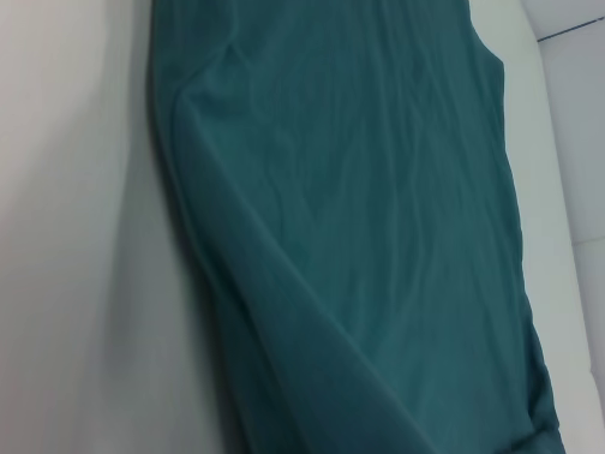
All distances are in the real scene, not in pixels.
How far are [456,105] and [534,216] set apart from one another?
0.267m

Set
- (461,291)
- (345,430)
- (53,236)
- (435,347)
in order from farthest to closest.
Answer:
1. (461,291)
2. (435,347)
3. (345,430)
4. (53,236)

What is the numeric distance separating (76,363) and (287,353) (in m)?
0.077

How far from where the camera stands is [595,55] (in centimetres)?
114.9

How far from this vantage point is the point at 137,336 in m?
0.218

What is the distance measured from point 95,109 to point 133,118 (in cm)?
1.7

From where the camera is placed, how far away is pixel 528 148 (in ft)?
2.947

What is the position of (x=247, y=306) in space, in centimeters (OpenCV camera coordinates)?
(-1.9, 2.8, 25.3)

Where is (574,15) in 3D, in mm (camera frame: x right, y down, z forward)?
(430, -336, 1162)

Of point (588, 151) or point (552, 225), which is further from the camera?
point (588, 151)

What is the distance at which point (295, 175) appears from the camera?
324 millimetres

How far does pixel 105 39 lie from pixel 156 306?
88 millimetres

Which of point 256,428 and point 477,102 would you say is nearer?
point 256,428

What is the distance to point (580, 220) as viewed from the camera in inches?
41.00

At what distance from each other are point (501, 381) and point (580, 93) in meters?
0.745

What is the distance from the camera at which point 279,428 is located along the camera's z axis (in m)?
0.258

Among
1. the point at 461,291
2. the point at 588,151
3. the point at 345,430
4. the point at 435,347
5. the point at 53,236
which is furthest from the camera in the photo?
the point at 588,151

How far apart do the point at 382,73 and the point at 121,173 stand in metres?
0.275

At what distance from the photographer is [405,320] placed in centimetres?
40.2

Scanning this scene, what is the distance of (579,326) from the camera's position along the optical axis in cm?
92.2

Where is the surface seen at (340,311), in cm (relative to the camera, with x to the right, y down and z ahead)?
(1.7, 3.9, 33.5)

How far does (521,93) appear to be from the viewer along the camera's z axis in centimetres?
95.1

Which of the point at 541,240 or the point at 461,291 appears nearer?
the point at 461,291
